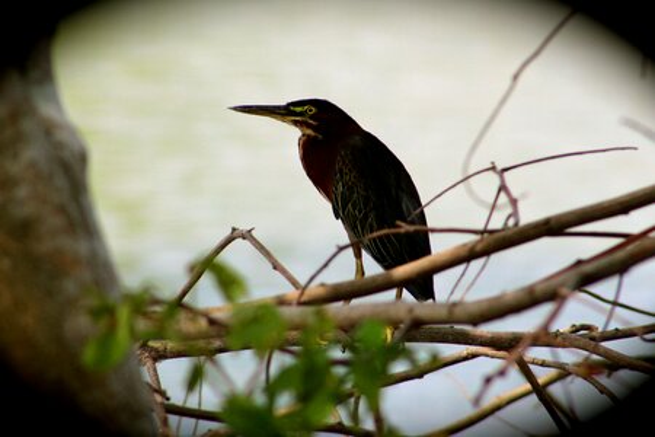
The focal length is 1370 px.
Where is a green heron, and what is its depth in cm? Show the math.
Position in the image: (358, 184)
Edge pixels: (296, 101), (433, 299)
Span in the image = sqrt((433 - 296)**2 + (299 - 101)**2) = 241 px
Physical span ~ 25.0 cm
Distance from the camera = focal length * physical span / span in the image = 1370 * 25.0 / 241 = 142.1 cm
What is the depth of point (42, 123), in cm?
79.3
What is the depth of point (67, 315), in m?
0.781
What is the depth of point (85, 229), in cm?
79.1
